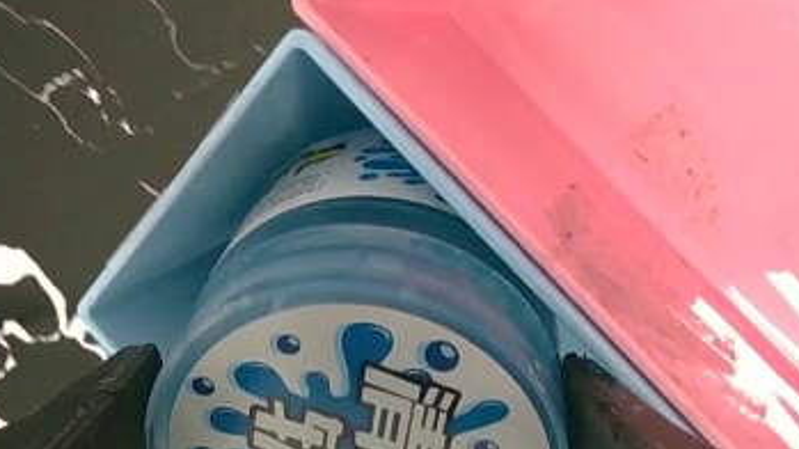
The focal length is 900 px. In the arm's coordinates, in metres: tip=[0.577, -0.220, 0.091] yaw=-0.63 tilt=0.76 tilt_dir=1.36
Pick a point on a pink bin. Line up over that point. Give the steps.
Pink bin: at (717, 21)
Where the gripper would land: (365, 373)
Offset right in the image ≈ 0.050 m
Offset up in the image ≈ 0.062 m
Image right, in the arm's axes = (cos(yaw), sin(yaw)) = (cos(-0.63), sin(-0.63)) = (0.808, -0.589)
Image up, in the arm's axes = (-sin(yaw), cos(yaw)) = (0.589, 0.808)
Move = offset right * image right + offset up * image up = 0.050 * (0.808, -0.589) + 0.062 * (0.589, 0.808) = (0.077, 0.021) m
Goal = tip + move = (0.577, -0.220) + (0.077, 0.021) = (0.654, -0.199) m
Length of the move = sqrt(0.077^2 + 0.021^2) = 0.080 m
Already lined up (within 0.02 m)? 0.080 >= 0.02, so no
